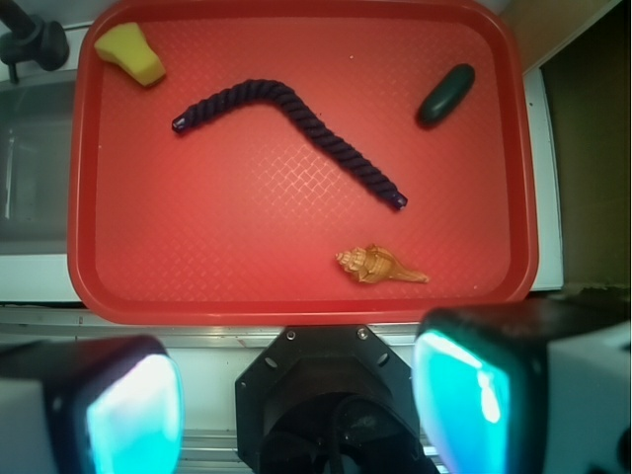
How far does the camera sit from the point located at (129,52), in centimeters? 25.7 centimeters
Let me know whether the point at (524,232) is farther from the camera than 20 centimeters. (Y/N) Y
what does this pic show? A top-down view of a red tray with a few small objects and a dark rope on it, seen past a robot gripper.
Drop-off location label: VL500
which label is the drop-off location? The drop-off label is VL500.
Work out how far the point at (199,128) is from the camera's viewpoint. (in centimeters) 28.0 centimeters
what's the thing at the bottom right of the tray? It's an orange-brown spiral seashell.
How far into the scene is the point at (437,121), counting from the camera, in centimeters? 28.0 centimeters
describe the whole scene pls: A red tray with raised edges holds four items: a yellow block-like piece, a dark twisted rope, a dark green rounded object and an orange-brown shell. Two gripper fingers with glowing cyan pads show at the bottom, with a black mount between them. Part of a grey sink basin is visible on the left.
